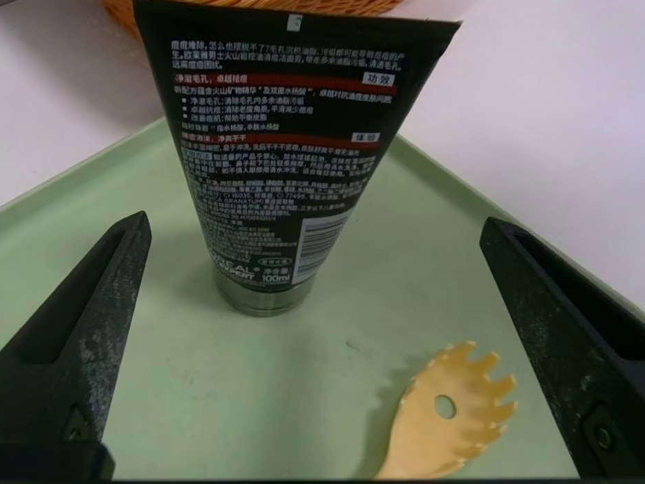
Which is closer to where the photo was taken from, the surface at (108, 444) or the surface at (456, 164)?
the surface at (108, 444)
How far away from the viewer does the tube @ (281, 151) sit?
roughly 0.130 meters
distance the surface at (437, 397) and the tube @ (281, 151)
roughly 0.118 meters
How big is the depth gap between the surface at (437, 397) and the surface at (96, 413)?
roughly 0.104 meters
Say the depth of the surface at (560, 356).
roughly 0.091 meters
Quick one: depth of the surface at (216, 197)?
roughly 0.137 meters
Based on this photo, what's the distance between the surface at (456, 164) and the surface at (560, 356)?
roughly 0.197 meters
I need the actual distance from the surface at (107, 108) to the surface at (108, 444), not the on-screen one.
roughly 0.186 meters
